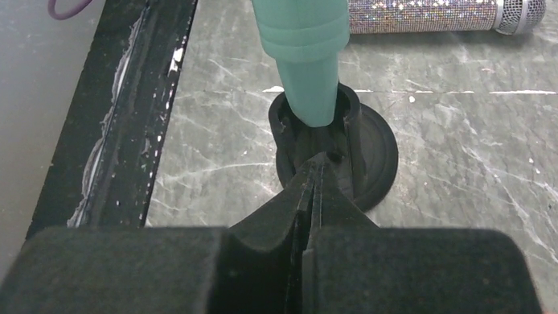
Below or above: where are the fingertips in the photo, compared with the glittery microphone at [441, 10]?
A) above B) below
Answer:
B
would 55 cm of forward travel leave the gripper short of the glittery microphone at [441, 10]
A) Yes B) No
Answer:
B
